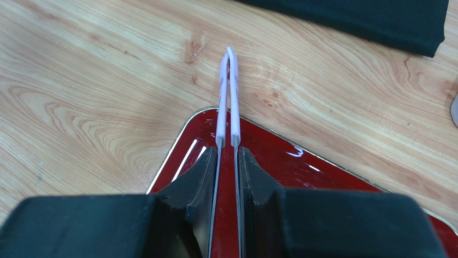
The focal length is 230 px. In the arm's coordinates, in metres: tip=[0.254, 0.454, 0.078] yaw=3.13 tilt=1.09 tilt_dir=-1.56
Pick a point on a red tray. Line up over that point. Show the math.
Red tray: at (301, 172)
Going straight down, the gripper lands at: (228, 160)
Offset right in the image ≈ 0.063 m
Offset up in the image ≈ -0.009 m
Image right, in the arm's axes = (cos(yaw), sin(yaw)) = (cos(3.13), sin(3.13)) = (-1.000, 0.012)
Image up, in the arm's axes = (-sin(yaw), cos(yaw)) = (-0.012, -1.000)
Move = offset right × image right + offset up × image up = 0.063 × (-1.000, 0.012) + (-0.009) × (-0.012, -1.000) = (-0.063, 0.010) m
Goal = tip + move = (0.254, 0.454) + (-0.063, 0.010) = (0.191, 0.464) m
Length of the move = √((-0.063)² + 0.010²) = 0.064 m
Lined up to begin with (within 0.02 m)? 0.064 ≥ 0.02, so no
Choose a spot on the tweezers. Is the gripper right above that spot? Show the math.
Tweezers: at (234, 95)
Going straight down, the gripper lands at: (228, 160)
Offset right in the image ≈ 0.005 m
Offset up in the image ≈ 0.051 m
Image right, in the arm's axes = (cos(yaw), sin(yaw)) = (cos(3.13), sin(3.13)) = (-1.000, 0.012)
Image up, in the arm's axes = (-sin(yaw), cos(yaw)) = (-0.012, -1.000)
Move = offset right × image right + offset up × image up = 0.005 × (-1.000, 0.012) + 0.051 × (-0.012, -1.000) = (-0.006, -0.051) m
Goal = tip + move = (0.254, 0.454) + (-0.006, -0.051) = (0.248, 0.403) m
Length of the move = √((-0.006)² + (-0.051)²) = 0.051 m
Lined up (within 0.02 m)? 0.051 ≥ 0.02, so no
